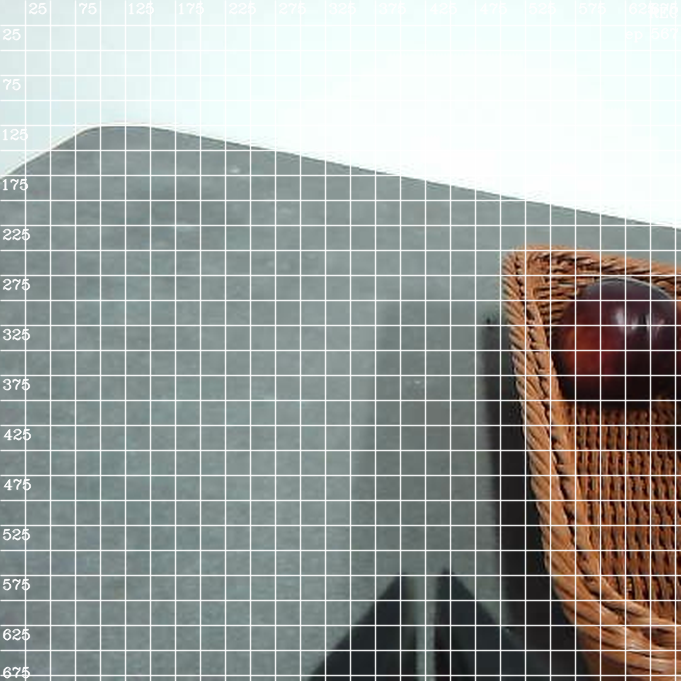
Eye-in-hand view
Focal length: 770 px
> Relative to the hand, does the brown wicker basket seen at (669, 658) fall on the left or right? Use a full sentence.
To reach the brown wicker basket seen at (669, 658), the hand has to go right.
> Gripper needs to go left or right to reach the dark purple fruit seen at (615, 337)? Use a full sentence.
Relative to the end effector, the dark purple fruit seen at (615, 337) falls on the right.
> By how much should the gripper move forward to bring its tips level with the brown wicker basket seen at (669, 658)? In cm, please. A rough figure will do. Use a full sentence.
Measured along the approach axis, the fingertips are short of the brown wicker basket seen at (669, 658) by 6 centimetres.
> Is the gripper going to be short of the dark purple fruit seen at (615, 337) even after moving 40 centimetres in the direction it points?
No.
